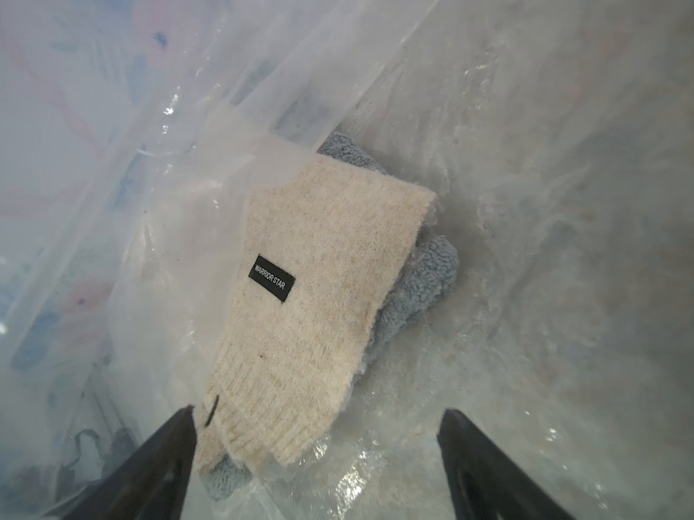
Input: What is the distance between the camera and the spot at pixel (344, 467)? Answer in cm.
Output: I'd estimate 21.7 cm.
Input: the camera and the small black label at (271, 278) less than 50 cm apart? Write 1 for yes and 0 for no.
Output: 1
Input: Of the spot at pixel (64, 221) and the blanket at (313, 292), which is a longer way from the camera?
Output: It would be the spot at pixel (64, 221).
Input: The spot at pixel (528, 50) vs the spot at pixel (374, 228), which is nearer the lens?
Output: I'd say the spot at pixel (374, 228).
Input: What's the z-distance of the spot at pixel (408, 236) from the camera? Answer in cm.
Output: Roughly 18.4 cm from the viewpoint.
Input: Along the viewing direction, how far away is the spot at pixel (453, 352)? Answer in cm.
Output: 19.9 cm, roughly.
